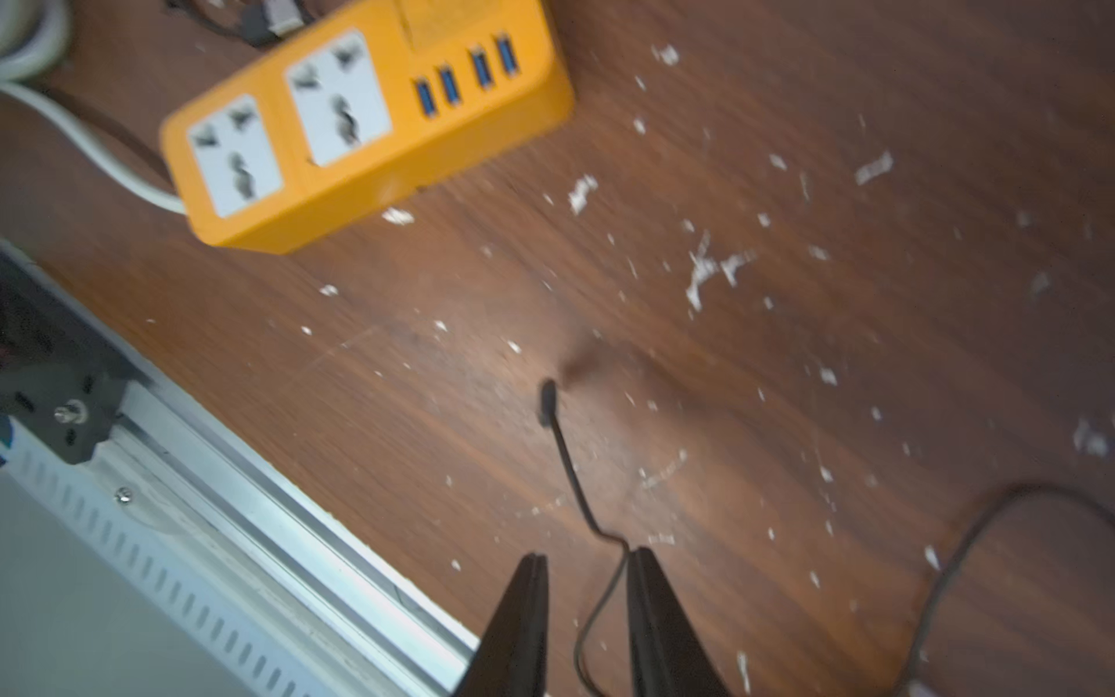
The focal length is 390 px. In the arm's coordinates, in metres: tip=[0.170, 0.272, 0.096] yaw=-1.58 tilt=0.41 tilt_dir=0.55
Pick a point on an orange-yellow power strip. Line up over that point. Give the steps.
Orange-yellow power strip: pixel (362, 121)
Going straight down, the gripper lands at: (608, 455)
Gap right in the picture ≈ -0.085 m
Gap up in the picture ≈ 0.121 m
Picture right, in the arm's axes = (cos(yaw), sin(yaw)) = (cos(-1.58), sin(-1.58)) = (-0.009, -1.000)
Picture up, in the arm's axes = (-sin(yaw), cos(yaw)) = (1.000, -0.009)
Move = gap right * picture right + gap up * picture up = -0.085 * (-0.009, -1.000) + 0.121 * (1.000, -0.009) = (0.122, 0.084) m
Target = tip + move = (0.170, 0.272) + (0.122, 0.084) = (0.292, 0.356) m
Length of the move = sqrt(0.122^2 + 0.084^2) = 0.148 m
Lined up before moving (within 0.02 m)? 0.148 >= 0.02, so no
